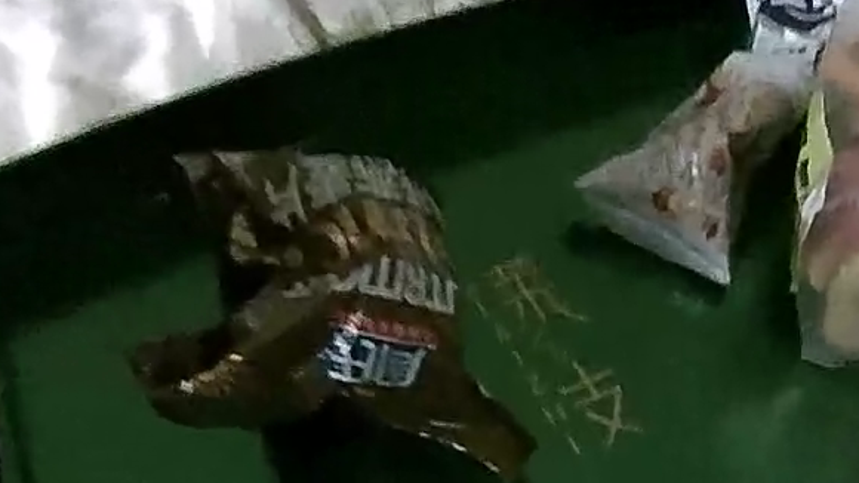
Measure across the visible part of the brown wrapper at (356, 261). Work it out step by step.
Real size ~ 5.1 cm
Edges: (332, 402), (375, 158)
Size in the image = sqrt((375 - 332)**2 + (402 - 158)**2) = 248 px
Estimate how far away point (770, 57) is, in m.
0.259
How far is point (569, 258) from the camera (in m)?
0.249
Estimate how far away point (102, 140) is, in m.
0.232
